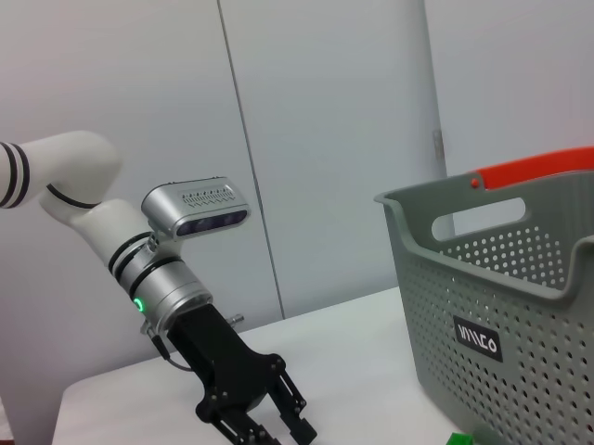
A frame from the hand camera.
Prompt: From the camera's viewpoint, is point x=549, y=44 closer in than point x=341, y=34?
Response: yes

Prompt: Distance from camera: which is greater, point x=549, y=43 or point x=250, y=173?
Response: I think point x=250, y=173.

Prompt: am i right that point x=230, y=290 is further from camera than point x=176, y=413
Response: yes

